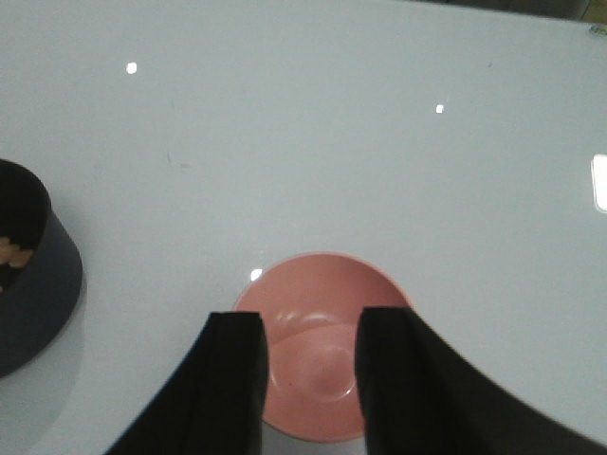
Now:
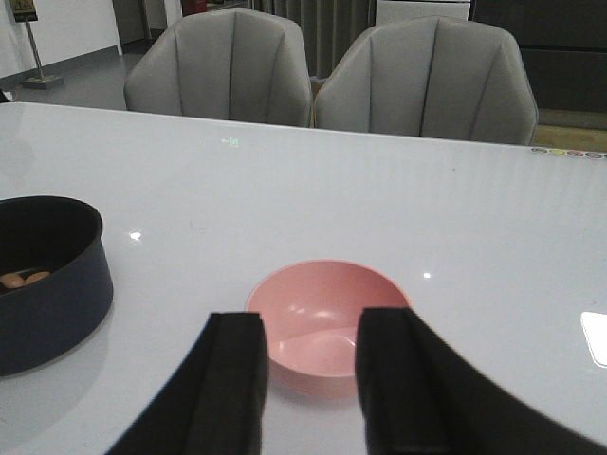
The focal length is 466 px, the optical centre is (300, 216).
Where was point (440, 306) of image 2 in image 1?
[452, 286]
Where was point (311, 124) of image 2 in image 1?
out of view
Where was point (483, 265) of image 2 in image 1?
[507, 224]
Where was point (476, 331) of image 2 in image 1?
[490, 323]
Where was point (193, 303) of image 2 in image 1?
[170, 282]
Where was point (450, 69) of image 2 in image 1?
out of view
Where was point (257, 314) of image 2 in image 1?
on the gripper
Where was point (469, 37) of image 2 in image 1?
out of view
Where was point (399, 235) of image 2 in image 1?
[412, 176]
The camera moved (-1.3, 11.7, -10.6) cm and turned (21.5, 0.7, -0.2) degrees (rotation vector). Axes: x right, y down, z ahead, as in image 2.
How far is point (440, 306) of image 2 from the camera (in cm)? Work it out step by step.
In image 1: (452, 286)
Lens distortion: small
Without the rotation = (452, 286) rotated by (-21.5, -0.7, 0.2) degrees = (466, 485)
Shift in y = 485 - 306 = 179 px
Pixels from centre = 485 - 216 = 269 px
Depth = (focal length * move down - pixels from centre * move ahead) / shift = (466 * 11.7 - 269 * (-10.6)) / 179 = (5452.2 - (-2851.4)) / 179 = 8303.6 / 179 = 46.4 cm
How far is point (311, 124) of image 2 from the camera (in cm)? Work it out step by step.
In image 1: out of view, so can't triangulate
Depth by eye: about 111.6 cm
